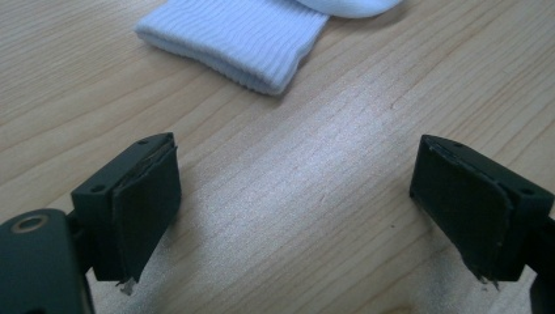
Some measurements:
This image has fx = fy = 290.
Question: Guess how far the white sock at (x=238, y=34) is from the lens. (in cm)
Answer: Looks like 12.0 cm.

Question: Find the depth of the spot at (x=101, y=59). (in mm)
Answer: Around 125 mm.

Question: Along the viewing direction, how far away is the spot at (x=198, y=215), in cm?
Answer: I'd say 9.7 cm.

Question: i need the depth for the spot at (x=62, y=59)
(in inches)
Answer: Roughly 4.9 in.

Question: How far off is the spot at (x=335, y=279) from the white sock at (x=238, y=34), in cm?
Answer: About 10.2 cm, straight-line.

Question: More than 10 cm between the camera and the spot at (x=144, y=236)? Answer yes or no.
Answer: no

